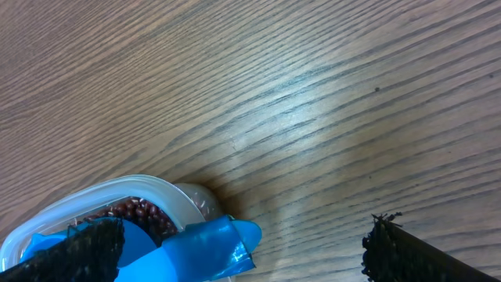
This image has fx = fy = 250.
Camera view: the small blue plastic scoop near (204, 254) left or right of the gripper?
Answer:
Left.
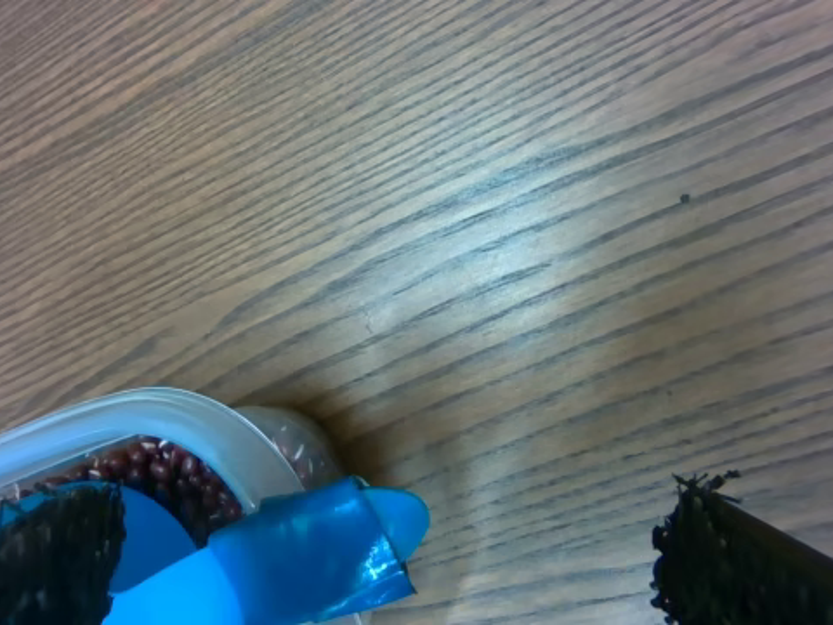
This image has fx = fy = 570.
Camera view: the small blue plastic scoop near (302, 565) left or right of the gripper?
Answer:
Left.
